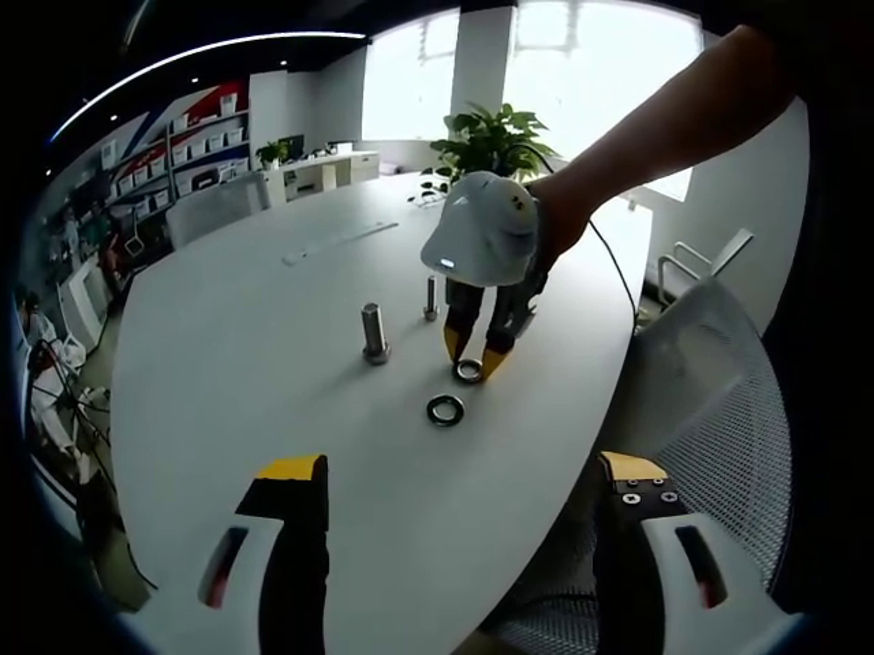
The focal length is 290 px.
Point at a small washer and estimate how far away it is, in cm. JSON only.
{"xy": [444, 399], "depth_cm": 28.0}
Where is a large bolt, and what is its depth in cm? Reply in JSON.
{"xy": [377, 348], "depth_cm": 30.7}
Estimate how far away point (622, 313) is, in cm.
42.5
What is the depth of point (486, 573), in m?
0.15
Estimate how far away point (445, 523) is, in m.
0.19
